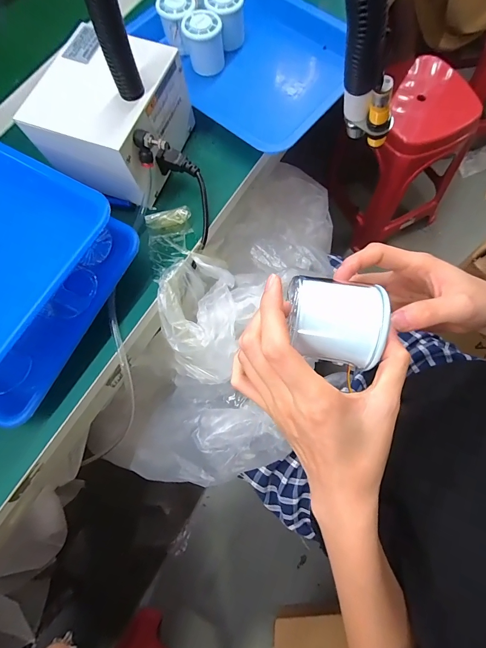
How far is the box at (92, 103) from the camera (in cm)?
41.0
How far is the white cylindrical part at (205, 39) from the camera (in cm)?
48.2
